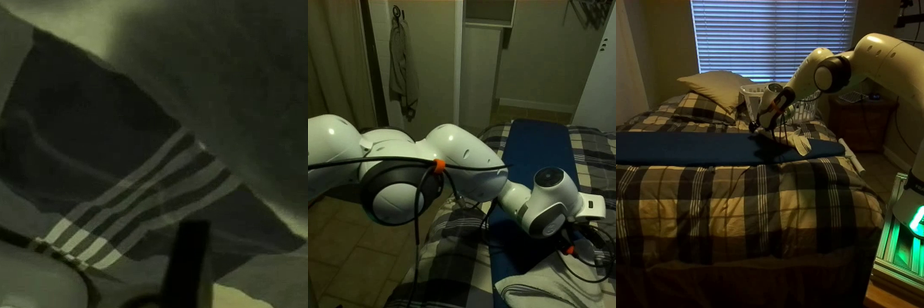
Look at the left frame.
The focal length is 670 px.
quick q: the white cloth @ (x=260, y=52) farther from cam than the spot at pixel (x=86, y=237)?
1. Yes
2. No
2. No

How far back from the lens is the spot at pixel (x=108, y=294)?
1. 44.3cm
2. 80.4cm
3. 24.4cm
1. 44.3cm

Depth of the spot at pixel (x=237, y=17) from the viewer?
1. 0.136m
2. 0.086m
1. 0.136m

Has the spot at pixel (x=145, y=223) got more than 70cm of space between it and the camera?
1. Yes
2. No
2. No

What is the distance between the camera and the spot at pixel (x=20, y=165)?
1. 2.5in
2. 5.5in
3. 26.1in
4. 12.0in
4. 12.0in

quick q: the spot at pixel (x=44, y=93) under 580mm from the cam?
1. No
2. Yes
2. Yes

